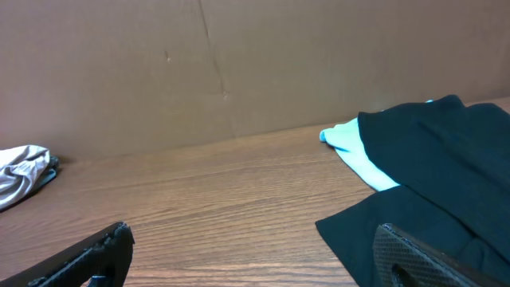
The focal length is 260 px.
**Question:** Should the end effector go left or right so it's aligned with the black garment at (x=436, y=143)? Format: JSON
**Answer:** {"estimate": "right"}

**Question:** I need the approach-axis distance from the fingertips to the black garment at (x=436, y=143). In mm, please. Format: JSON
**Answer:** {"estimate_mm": 285}

